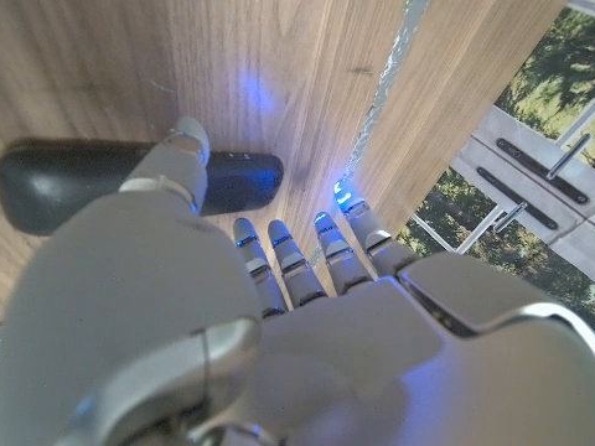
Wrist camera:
Question: Which is farther out, the remote at (66, 186) or the spot at (591, 254)?
Answer: The spot at (591, 254) is more distant.

Question: Which is farther out, the spot at (223, 102) or the spot at (539, 58)?
Answer: The spot at (539, 58) is more distant.

Question: Which is farther out, the spot at (477, 172) or the spot at (74, 22)?
Answer: The spot at (477, 172) is more distant.

Question: Which is farther out, the spot at (322, 40) or the spot at (45, 180)?
Answer: The spot at (322, 40) is more distant.

Question: distance from the remote at (66, 186) to the spot at (477, 172)?
Answer: Roughly 48.4 cm in a straight line.

Question: From the spot at (223, 102), how far is the spot at (539, 58)?
Answer: Somewhere around 39.6 cm.

Question: Give me the direct distance from the spot at (591, 254) to the spot at (322, 40).
Answer: Close to 41.8 cm.

